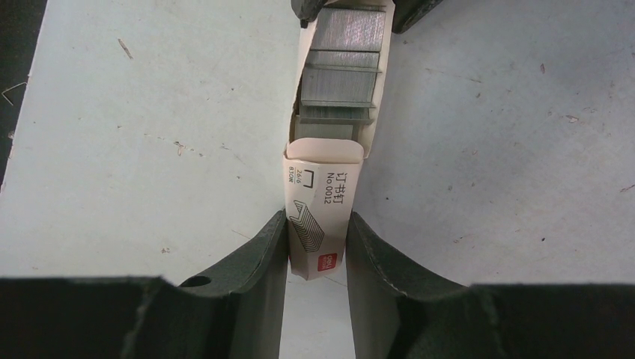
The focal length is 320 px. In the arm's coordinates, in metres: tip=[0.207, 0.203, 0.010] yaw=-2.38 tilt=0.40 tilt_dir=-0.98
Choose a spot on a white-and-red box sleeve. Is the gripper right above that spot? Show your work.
White-and-red box sleeve: at (320, 217)
Spot straight below the gripper: (316, 216)
Gap right in the picture ≈ 0.000 m
Gap up in the picture ≈ 0.013 m
Picture right, in the arm's axes = (cos(yaw), sin(yaw)) = (cos(-2.38), sin(-2.38)) = (-0.724, -0.690)
Picture up, in the arm's axes = (-sin(yaw), cos(yaw)) = (0.690, -0.724)
Move = gap right × picture right + gap up × picture up = 0.000 × (-0.724, -0.690) + 0.013 × (0.690, -0.724) = (0.009, -0.009) m
Target = tip + move = (0.207, 0.203) + (0.009, -0.009) = (0.216, 0.194) m
Distance to move = √(0.009² + (-0.009)²) = 0.013 m
Lined up (within 0.02 m)? 0.013 < 0.02, so yes
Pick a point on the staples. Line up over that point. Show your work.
Staples: at (340, 75)
Spot straight below the gripper: (316, 216)
Gap right in the picture ≈ 0.007 m
Gap up in the picture ≈ 0.065 m
Picture right, in the arm's axes = (cos(yaw), sin(yaw)) = (cos(-2.38), sin(-2.38)) = (-0.724, -0.690)
Picture up, in the arm's axes = (-sin(yaw), cos(yaw)) = (0.690, -0.724)
Move = gap right × picture right + gap up × picture up = 0.007 × (-0.724, -0.690) + 0.065 × (0.690, -0.724) = (0.040, -0.052) m
Target = tip + move = (0.207, 0.203) + (0.040, -0.052) = (0.247, 0.151) m
Distance to move = √(0.040² + (-0.052)²) = 0.066 m
Lined up before moving (within 0.02 m)? 0.066 ≥ 0.02, so no
